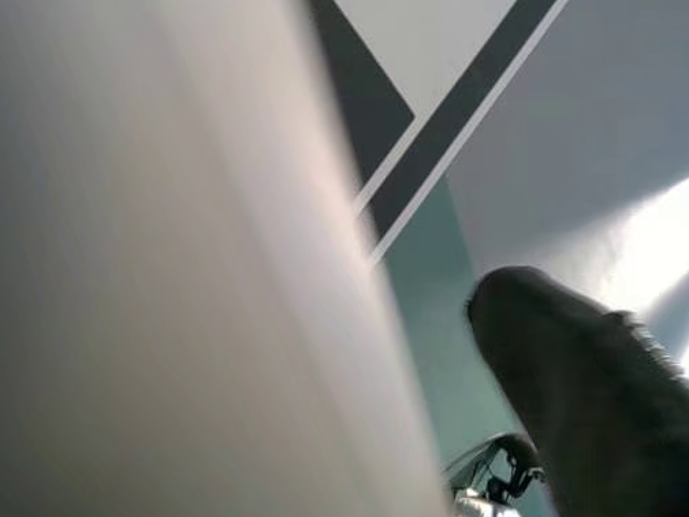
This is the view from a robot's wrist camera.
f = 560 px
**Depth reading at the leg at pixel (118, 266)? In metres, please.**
0.068 metres from the camera.

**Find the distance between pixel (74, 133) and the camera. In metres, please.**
0.068 metres from the camera.

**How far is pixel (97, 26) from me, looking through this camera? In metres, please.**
Roughly 0.072 metres.

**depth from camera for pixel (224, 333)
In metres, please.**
That's 0.071 metres.

